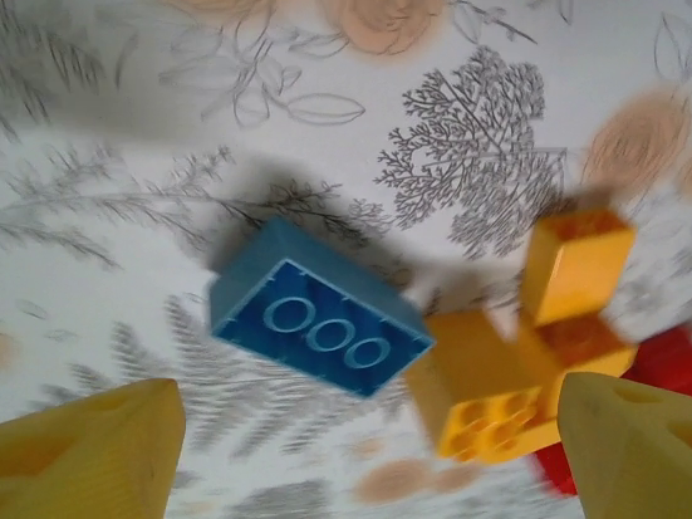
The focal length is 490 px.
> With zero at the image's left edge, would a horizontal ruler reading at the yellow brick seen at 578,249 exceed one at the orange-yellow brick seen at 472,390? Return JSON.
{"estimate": "yes"}
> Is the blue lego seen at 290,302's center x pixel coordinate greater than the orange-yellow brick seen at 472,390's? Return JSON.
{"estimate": "no"}
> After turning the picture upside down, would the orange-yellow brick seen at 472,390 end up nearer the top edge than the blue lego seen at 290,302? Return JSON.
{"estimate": "yes"}
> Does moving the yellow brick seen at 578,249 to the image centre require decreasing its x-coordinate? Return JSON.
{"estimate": "yes"}
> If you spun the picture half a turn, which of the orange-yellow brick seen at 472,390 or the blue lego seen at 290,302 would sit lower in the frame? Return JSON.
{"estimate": "the blue lego"}
